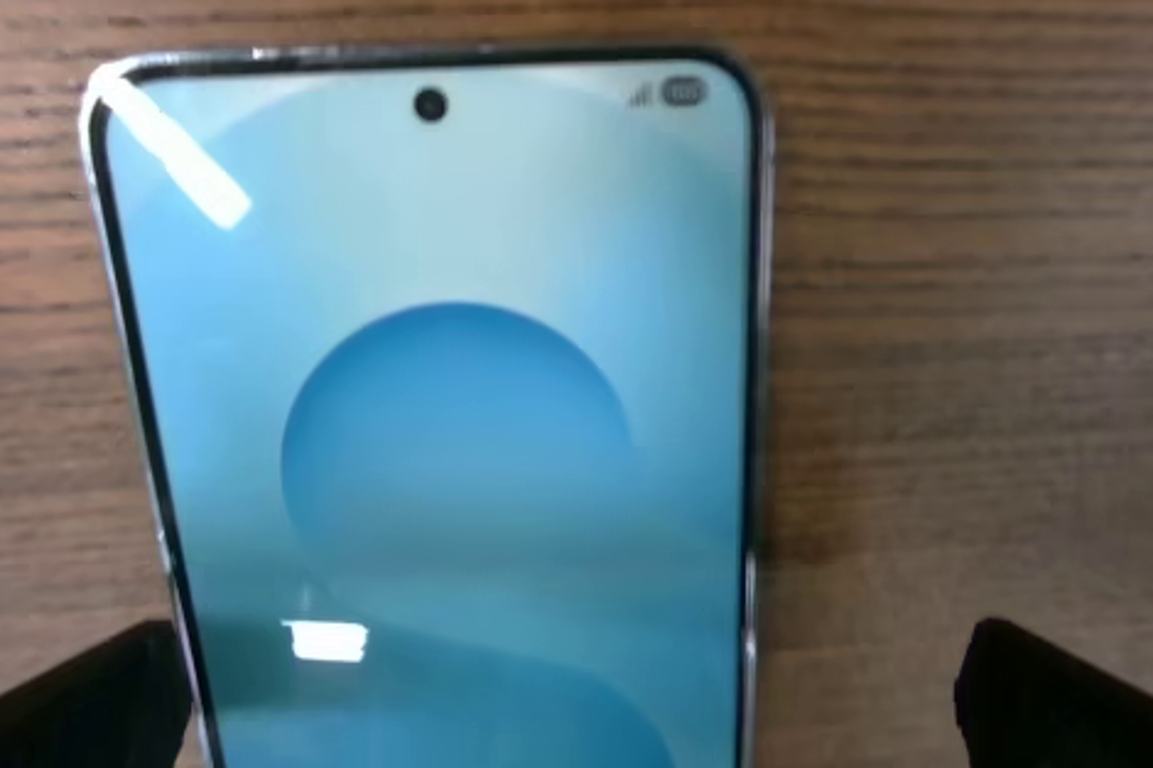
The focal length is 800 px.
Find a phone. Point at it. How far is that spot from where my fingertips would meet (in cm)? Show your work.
Where the fingertips would meet: pixel (572, 661), depth ≈ 9.5 cm
Phone: pixel (440, 251), depth ≈ 9.2 cm
Forward = object depth − fingertip depth = 9.2 − 9.5 = -0.3 cm
Right of the fingertips ≈ -1.5 cm
Down from the fingertips ≈ -4.8 cm
Distance = √(forward² + right² + down²) = √((-0.3)² + (-1.5)² + (-4.8)²) = 5.0 cm
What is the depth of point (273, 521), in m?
0.099
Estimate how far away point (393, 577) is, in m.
0.102
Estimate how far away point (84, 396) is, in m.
0.096
